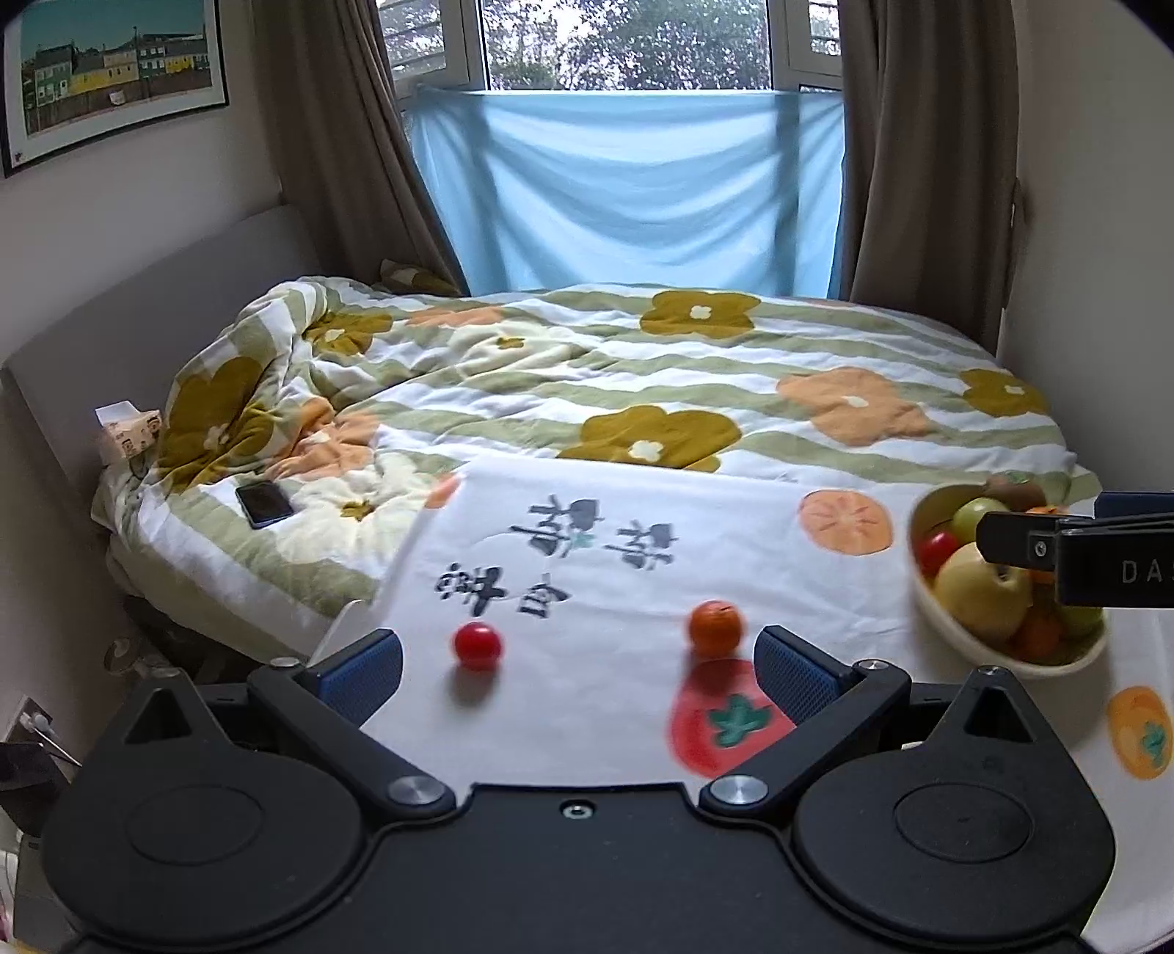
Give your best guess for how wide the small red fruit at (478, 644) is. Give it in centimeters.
approx. 3.2 cm

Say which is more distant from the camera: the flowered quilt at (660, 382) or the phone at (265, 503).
the flowered quilt

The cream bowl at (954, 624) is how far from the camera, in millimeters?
approx. 280 mm

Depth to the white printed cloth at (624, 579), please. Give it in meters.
approx. 0.388 m

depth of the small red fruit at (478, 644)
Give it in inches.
approx. 12.8 in

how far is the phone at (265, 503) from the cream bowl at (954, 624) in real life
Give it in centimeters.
approx. 92.5 cm

